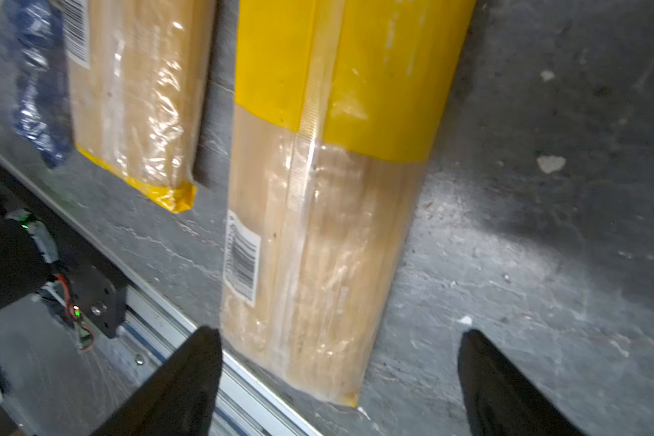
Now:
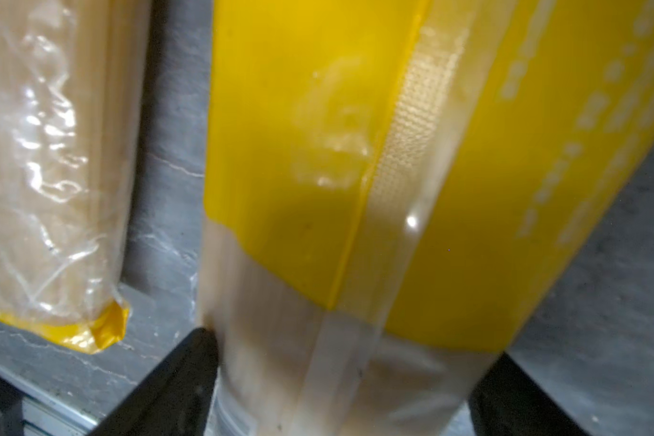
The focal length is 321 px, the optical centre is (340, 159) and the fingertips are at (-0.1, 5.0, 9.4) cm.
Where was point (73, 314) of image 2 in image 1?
[165, 179]
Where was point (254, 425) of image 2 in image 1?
[258, 240]
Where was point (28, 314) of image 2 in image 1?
[142, 176]
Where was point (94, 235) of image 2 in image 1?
[181, 123]
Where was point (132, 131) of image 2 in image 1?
[204, 60]
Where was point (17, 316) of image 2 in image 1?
[137, 178]
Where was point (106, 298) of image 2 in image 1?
[184, 174]
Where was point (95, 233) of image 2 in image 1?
[181, 121]
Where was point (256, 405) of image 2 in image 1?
[259, 222]
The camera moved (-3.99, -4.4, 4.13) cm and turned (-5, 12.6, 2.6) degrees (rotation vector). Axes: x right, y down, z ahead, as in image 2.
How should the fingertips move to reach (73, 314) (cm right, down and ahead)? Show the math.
Match in image 1: (165, 179)
Lens distortion: small
With the camera's turn undone = (165, 179) rotated by (5, -12.6, -2.6) degrees = (60, 163)
Shift in y = 163 − 314 = -151 px
Pixels from centre = 163 − 159 = 4 px
Depth = (focal length × move down − pixels from centre × move ahead) ÷ shift = (321 × (-4.4) − 4 × 4.13) ÷ (-151) = (-1412.4 − 16.52) ÷ (-151) = -1428.92 ÷ (-151) = 9.5 cm
Right of the camera ≈ -7.9 cm
Down from the camera ≈ 4.3 cm
Offset = (right, down, depth) − fingertips = (-7.9, 4.3, 9.5) − (-0.1, 5.0, 9.4) = (-7.8, -0.7, 0.1) cm
Between the fingers? no
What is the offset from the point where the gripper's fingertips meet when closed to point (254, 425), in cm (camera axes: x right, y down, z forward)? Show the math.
Match in image 1: (258, 240)
Lens distortion: small
With the camera's turn undone = (258, 240) rotated by (5, -12.6, -2.6) degrees = (183, 222)
Shift in y = 222 − 425 = -203 px
Pixels from centre = 222 − 159 = 63 px
Depth = (focal length × move down − pixels from centre × move ahead) ÷ shift = (321 × (-4.4) − 63 × 4.13) ÷ (-203) = (-1412.4 − 260.19) ÷ (-203) = -1672.59 ÷ (-203) = 8.2 cm
Right of the camera ≈ -2.2 cm
Down from the camera ≈ 6.4 cm
Offset = (right, down, depth) − fingertips = (-2.2, 6.4, 8.2) − (-0.1, 5.0, 9.4) = (-2.1, 1.4, -1.2) cm
Between the fingers? maybe
